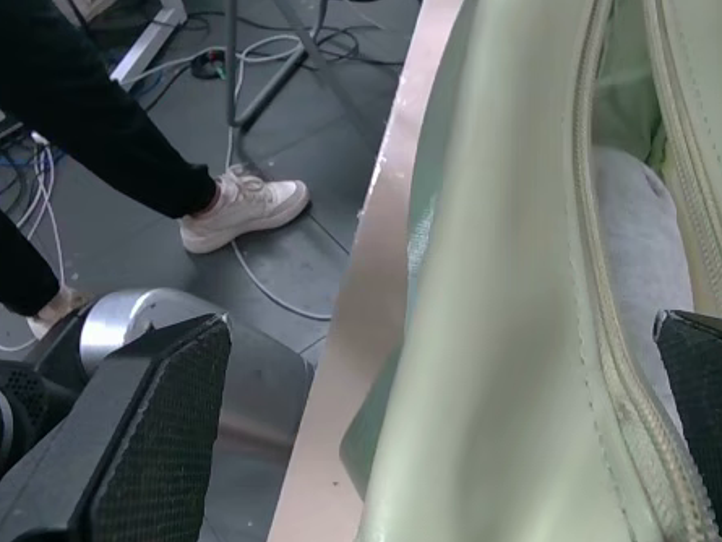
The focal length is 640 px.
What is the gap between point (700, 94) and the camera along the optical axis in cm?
13.0

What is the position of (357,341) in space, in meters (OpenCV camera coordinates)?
(-0.001, 0.027, 0.250)

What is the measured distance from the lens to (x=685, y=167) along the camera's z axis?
0.405 ft

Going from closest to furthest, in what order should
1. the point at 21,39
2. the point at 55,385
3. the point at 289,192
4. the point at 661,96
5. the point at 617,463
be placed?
the point at 617,463 → the point at 661,96 → the point at 55,385 → the point at 21,39 → the point at 289,192

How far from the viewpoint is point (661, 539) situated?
8.3cm

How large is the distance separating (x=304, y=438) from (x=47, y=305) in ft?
3.09

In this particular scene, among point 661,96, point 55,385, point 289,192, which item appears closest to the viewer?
point 661,96

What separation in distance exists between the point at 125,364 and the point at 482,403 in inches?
2.14

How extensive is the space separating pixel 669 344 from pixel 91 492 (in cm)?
7.8

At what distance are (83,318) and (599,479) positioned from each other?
382 mm

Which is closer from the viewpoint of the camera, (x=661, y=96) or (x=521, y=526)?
(x=521, y=526)

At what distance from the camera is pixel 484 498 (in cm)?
9.6

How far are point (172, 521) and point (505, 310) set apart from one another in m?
0.06

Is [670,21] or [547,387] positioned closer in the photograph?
[547,387]

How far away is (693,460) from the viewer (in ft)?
0.28

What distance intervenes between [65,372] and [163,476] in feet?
1.14

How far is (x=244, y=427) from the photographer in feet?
1.51

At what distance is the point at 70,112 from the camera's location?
88.1cm

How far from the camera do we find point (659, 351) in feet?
0.33

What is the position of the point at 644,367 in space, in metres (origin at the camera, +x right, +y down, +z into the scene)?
(0.043, 0.015, 0.097)

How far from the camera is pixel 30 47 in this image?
82.1 centimetres

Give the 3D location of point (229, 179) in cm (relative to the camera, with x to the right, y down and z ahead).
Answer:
(-22.4, -15.6, 110.6)

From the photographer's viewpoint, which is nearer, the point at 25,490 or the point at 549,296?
the point at 25,490
